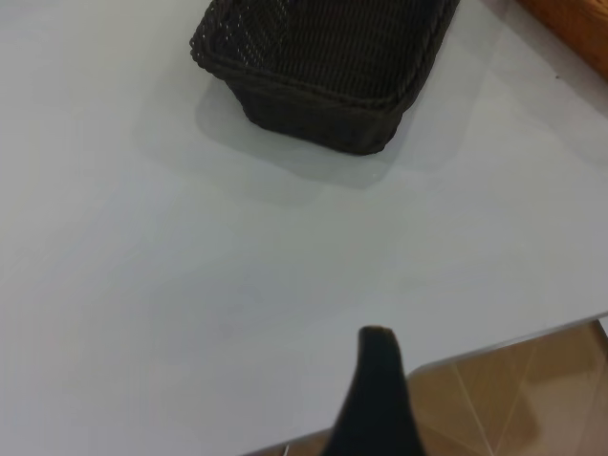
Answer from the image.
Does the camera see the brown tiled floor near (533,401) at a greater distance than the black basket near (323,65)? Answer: yes
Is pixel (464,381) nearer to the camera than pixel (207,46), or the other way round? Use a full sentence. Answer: When pixel (207,46) and pixel (464,381) are compared by distance to the camera, the closer is pixel (207,46).
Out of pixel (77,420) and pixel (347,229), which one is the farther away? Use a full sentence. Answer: Ranking pixel (77,420) and pixel (347,229) by depth, the farther comes out as pixel (347,229).
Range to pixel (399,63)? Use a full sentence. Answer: From where the picture was taken, pixel (399,63) is about 23.6 in away.
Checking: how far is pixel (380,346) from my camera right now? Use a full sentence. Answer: The z-distance from the camera to pixel (380,346) is 4.6 in.
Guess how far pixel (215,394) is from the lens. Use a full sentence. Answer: Relative to the camera, pixel (215,394) sits at a depth of 18.4 in.
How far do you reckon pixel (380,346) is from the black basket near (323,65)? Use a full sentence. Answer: The Euclidean distance from pixel (380,346) to the black basket near (323,65) measures 20.5 in.
